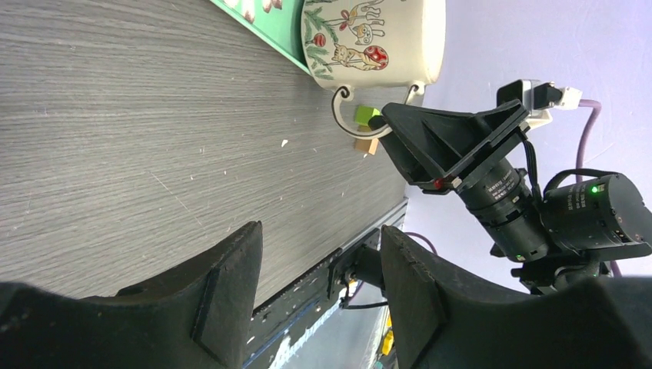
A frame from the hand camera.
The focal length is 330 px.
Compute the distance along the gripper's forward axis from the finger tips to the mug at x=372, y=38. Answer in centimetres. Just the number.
18.8
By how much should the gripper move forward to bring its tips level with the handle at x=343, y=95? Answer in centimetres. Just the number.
20.8
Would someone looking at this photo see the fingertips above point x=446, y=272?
yes
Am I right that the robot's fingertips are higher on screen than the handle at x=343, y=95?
no
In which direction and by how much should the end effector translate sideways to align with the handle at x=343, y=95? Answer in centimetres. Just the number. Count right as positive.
+2.0
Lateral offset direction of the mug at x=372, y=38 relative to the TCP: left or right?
right
